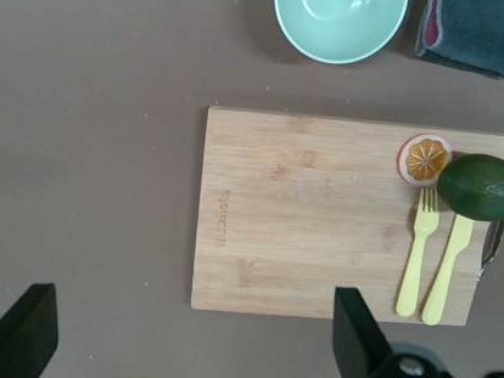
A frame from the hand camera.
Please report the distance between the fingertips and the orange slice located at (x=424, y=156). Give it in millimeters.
395
